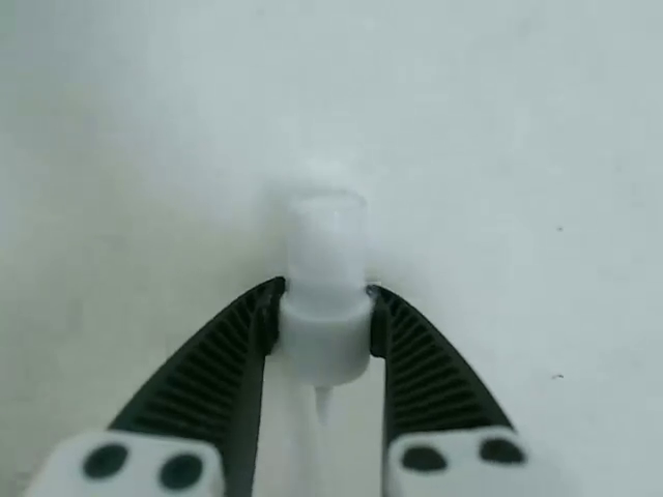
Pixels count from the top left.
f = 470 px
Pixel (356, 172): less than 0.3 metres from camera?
yes

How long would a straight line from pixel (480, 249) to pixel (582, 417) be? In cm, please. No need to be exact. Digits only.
7

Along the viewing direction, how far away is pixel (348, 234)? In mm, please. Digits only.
120

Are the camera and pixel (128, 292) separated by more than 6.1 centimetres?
yes

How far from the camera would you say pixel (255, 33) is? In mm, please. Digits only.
117

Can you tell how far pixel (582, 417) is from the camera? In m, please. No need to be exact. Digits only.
0.16

